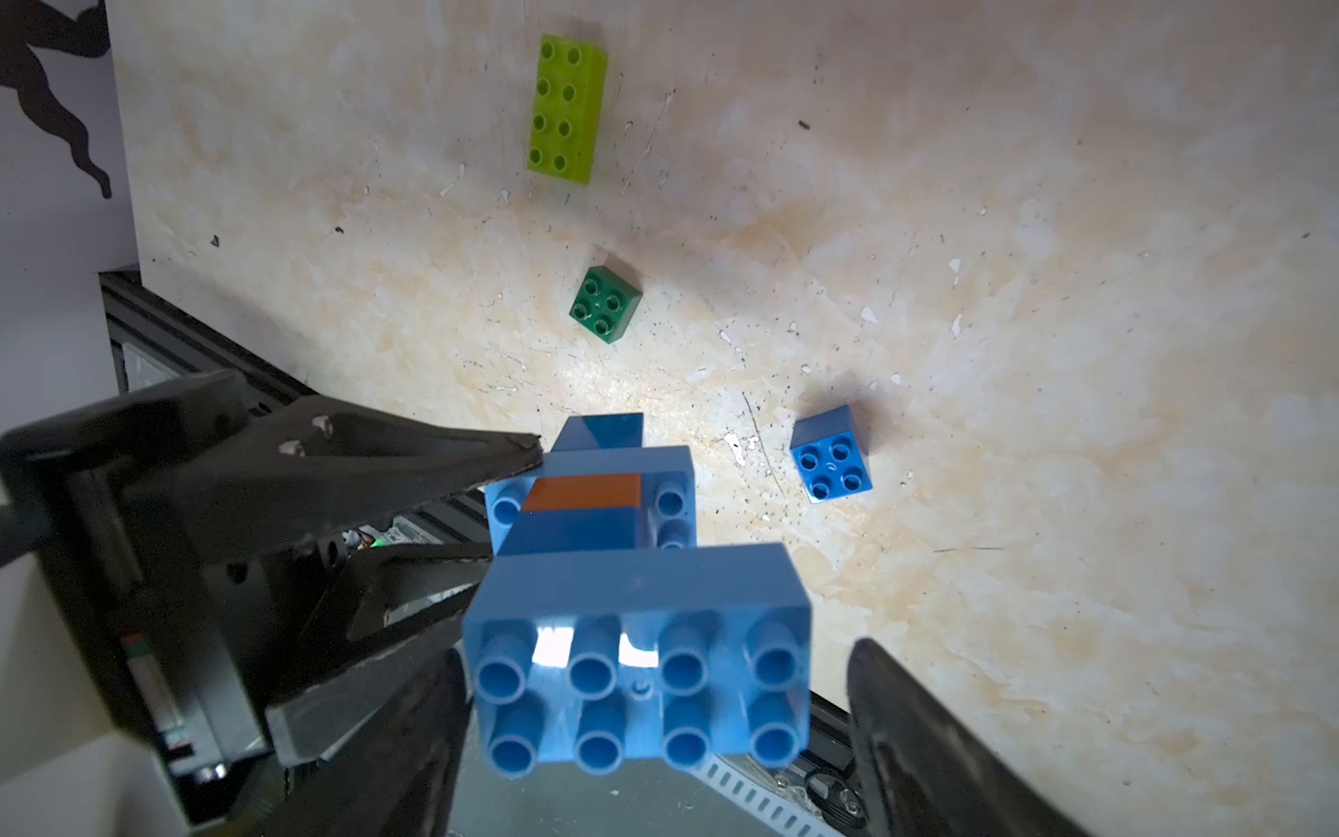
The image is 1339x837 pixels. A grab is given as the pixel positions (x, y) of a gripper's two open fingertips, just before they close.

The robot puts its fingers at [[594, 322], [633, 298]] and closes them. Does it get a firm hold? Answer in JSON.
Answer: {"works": false, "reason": "too_narrow"}

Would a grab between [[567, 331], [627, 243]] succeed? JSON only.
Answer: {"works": true}

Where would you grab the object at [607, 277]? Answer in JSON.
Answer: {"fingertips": [[576, 278], [646, 327]]}

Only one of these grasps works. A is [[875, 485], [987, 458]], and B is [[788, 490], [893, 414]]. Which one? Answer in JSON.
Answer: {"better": "B", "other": "finger_hits_object"}

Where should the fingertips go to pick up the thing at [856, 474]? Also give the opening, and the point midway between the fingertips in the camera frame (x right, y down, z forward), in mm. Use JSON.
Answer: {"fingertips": [[785, 461], [882, 432]], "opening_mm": 54, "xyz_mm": [99, 23, 263]}

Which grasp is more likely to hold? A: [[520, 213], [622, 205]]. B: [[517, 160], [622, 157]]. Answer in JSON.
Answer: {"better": "B", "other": "misses"}

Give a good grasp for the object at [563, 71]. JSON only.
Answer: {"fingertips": [[559, 203], [587, 17]]}

